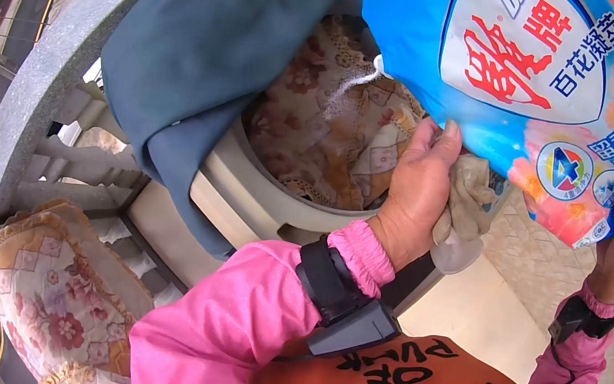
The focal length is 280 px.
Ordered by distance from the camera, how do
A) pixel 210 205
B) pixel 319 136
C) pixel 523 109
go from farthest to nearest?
pixel 319 136 → pixel 210 205 → pixel 523 109

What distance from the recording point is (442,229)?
189 mm

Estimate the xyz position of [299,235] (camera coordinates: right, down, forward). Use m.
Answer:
(-0.008, 0.048, 0.304)

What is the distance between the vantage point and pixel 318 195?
555 mm

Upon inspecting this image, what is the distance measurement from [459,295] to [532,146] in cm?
153.1

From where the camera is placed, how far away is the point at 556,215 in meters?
0.163

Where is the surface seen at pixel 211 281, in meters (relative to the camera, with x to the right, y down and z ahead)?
(-0.079, 0.073, 0.213)

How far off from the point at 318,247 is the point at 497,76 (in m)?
0.185

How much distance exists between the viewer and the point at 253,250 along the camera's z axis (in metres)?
0.246

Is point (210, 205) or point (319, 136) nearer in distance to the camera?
point (210, 205)

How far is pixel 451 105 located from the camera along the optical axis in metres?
0.211

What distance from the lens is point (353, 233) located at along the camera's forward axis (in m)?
0.210

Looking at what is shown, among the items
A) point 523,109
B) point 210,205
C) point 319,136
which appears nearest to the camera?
point 523,109

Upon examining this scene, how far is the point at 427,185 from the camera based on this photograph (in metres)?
0.196

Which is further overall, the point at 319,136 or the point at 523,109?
the point at 319,136

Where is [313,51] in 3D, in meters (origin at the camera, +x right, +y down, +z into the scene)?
(0.010, -0.310, 0.565)

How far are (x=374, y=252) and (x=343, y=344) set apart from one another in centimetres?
7.6

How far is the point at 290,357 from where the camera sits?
0.227 metres

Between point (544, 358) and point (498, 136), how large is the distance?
0.339 meters

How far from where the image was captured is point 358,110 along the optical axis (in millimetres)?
761

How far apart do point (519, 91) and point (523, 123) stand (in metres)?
0.043

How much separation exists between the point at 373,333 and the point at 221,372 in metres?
0.113
